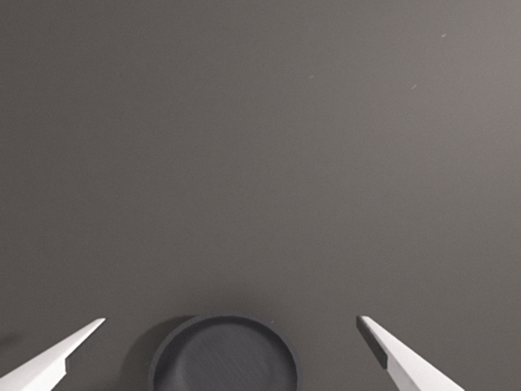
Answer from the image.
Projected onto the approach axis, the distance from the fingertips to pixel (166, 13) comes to 1.7in.
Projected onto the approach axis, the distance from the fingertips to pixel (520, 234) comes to 2.3in.
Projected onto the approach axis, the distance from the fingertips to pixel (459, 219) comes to 2.2in.
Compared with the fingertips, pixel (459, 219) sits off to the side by 5.0in right.
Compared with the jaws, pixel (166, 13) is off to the left.
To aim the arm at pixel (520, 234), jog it 6.5in right and 0.9in up.
